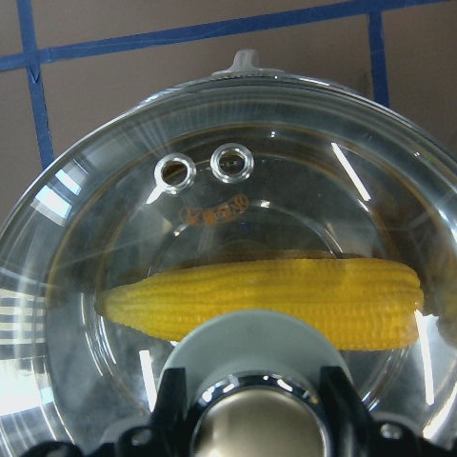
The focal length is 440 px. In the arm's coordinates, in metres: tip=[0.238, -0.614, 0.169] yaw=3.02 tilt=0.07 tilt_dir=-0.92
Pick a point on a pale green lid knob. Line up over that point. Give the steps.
Pale green lid knob: pixel (246, 347)
Going straight down, the gripper lands at: (252, 390)
Offset right in the picture ≈ -0.003 m
Offset up in the picture ≈ 0.021 m
Picture right, in the arm's axes = (cos(yaw), sin(yaw)) = (cos(3.02), sin(3.02)) = (-0.993, 0.121)
Picture up, in the arm's axes = (-sin(yaw), cos(yaw)) = (-0.121, -0.993)
Move = offset right · picture right + offset up · picture up = -0.003 · (-0.993, 0.121) + 0.021 · (-0.121, -0.993) = (0.000, -0.021) m
New position = tip + move = (0.238, -0.614) + (0.000, -0.021) = (0.238, -0.635) m
Length of the move = √(0.000² + (-0.021)²) = 0.021 m
Already lined up (within 0.02 m)? 0.021 ≥ 0.02, so no
